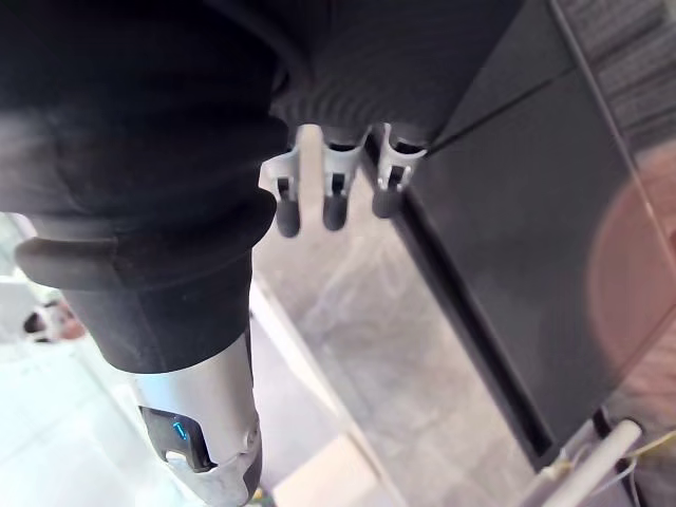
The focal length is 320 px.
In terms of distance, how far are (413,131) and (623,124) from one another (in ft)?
2.31

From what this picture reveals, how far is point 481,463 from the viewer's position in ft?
1.16

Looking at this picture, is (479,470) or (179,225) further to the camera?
(479,470)

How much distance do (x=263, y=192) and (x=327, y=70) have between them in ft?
0.10

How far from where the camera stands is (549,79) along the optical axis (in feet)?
1.40

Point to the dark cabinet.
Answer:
[508, 210]

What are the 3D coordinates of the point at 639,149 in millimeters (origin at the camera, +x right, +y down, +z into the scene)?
(554, -200, 562)

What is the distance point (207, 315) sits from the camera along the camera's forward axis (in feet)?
0.22

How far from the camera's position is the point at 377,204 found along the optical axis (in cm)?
17.8

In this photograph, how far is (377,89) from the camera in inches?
3.03

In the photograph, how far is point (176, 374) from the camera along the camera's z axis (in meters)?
0.07

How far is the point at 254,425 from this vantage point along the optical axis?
0.297 ft

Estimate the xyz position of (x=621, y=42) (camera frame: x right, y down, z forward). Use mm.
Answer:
(472, -352, 502)

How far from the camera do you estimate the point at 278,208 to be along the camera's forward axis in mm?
160

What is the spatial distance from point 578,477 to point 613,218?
0.88 m

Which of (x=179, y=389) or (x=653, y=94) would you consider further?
(x=653, y=94)

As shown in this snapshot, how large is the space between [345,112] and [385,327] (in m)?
0.28

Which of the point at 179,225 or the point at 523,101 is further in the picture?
the point at 523,101
